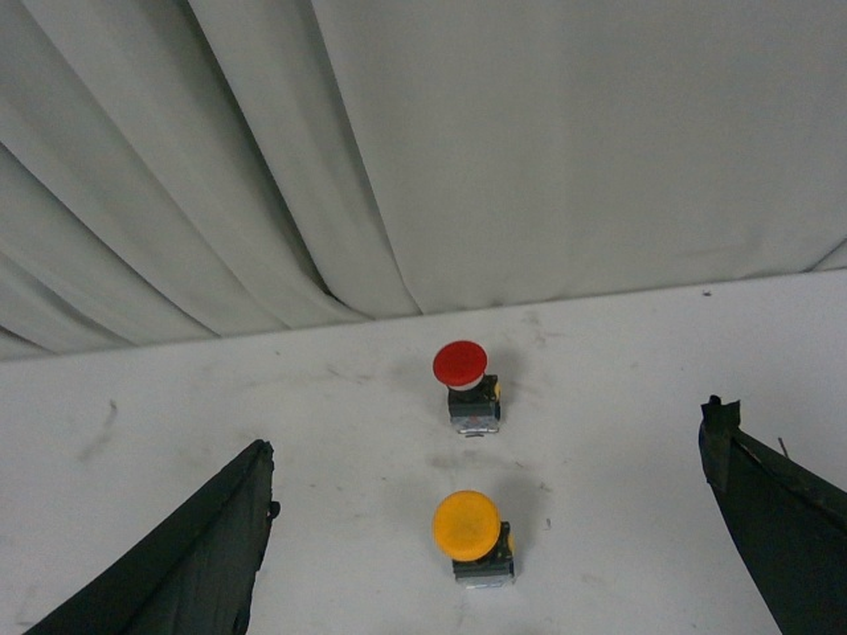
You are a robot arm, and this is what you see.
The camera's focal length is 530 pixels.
### Which direction and how far sideways to align the fingertips with the yellow cap at (x=466, y=521)?
Right 1.5 cm

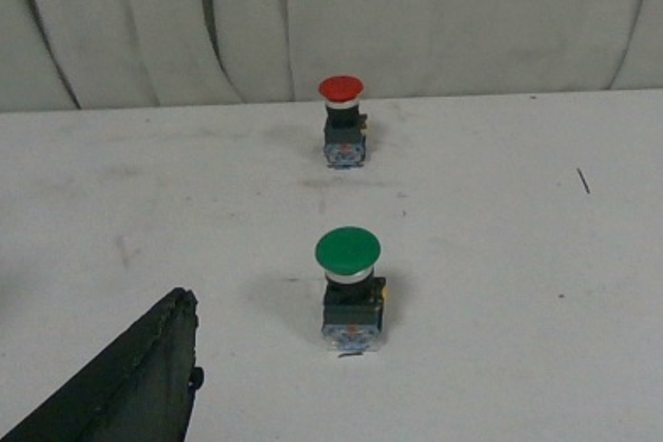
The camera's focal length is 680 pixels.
### Which direction and how far sideways to align the fingertips with the round cap at (x=347, y=250)?
Left 3.5 cm

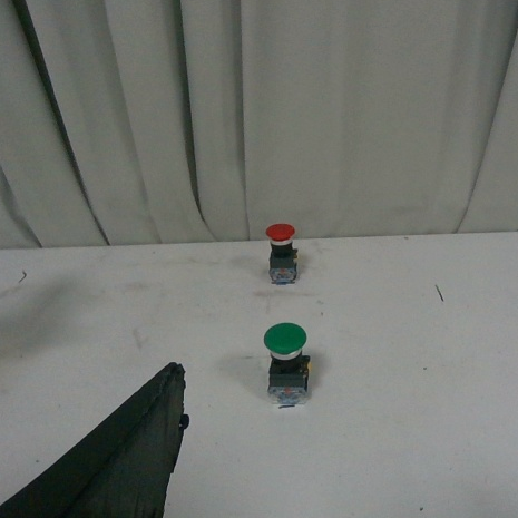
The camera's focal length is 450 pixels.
### Which direction and how far sideways to align the fingertips with the round cap at (x=285, y=338)?
Left 3.3 cm

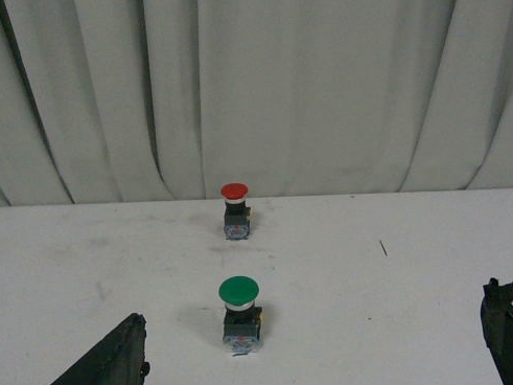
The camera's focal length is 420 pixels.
### Which direction and how far sideways to align the fingertips with the round cap at (x=239, y=290)?
Left 3.3 cm

